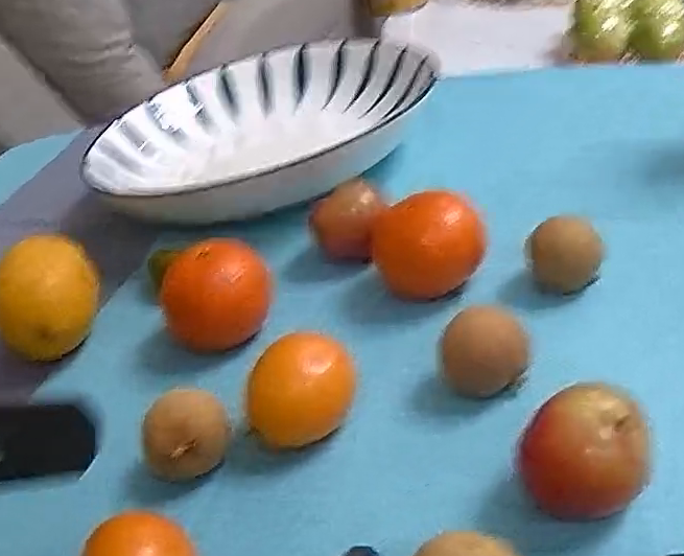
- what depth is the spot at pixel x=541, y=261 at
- 256 mm
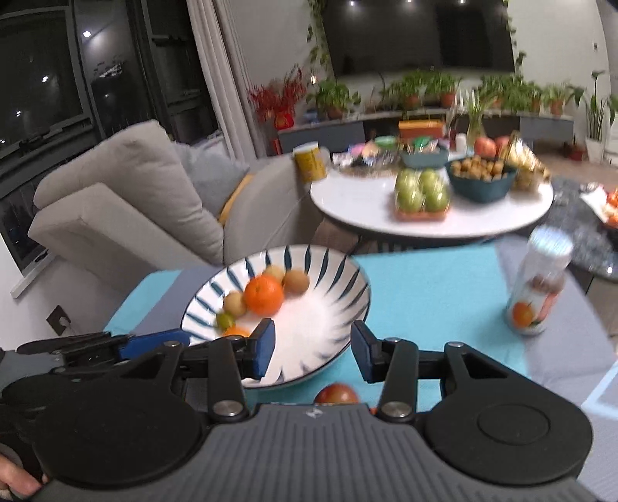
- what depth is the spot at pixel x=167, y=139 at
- 487 mm
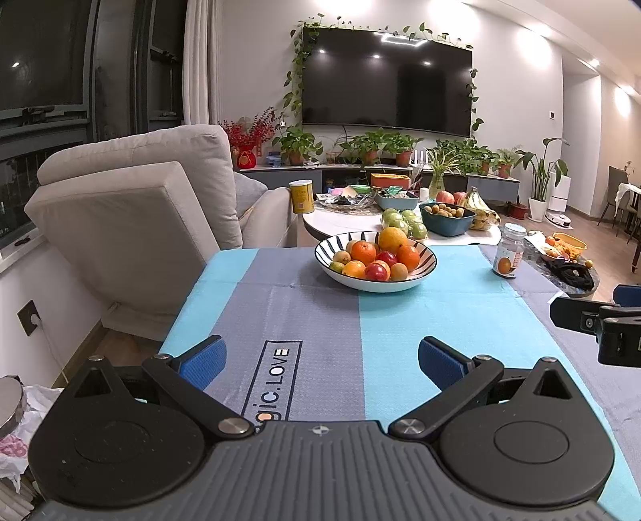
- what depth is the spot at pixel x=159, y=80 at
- 1667 mm
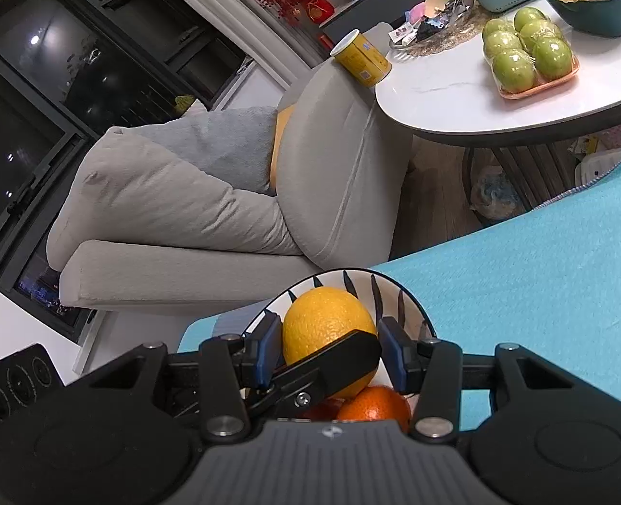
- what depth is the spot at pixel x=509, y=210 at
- 782 mm
